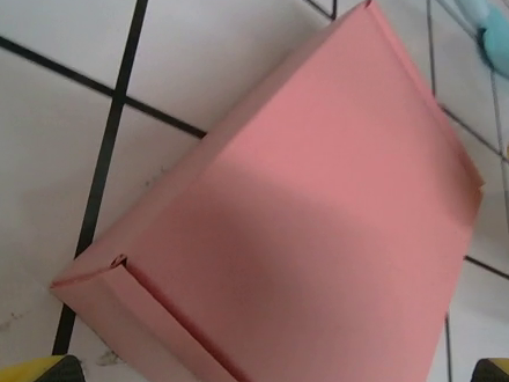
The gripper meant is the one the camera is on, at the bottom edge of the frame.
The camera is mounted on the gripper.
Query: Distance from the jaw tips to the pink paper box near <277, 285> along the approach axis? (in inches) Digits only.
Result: 1.2
